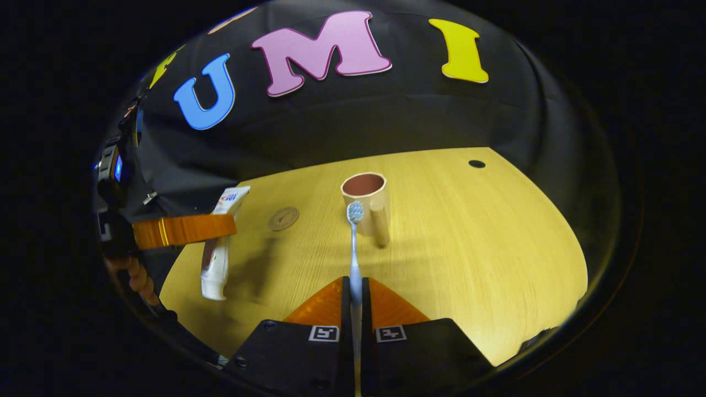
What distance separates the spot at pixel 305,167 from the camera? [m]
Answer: Estimated at 0.646 m.
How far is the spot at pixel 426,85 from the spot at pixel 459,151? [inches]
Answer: Around 10.6 in, point to point.
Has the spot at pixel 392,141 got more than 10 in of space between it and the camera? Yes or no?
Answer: Yes.
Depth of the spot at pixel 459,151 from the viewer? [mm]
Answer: 493 mm.
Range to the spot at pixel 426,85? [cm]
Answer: Around 35.4 cm.
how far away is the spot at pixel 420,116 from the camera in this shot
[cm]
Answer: The spot at pixel 420,116 sits about 43.8 cm away.
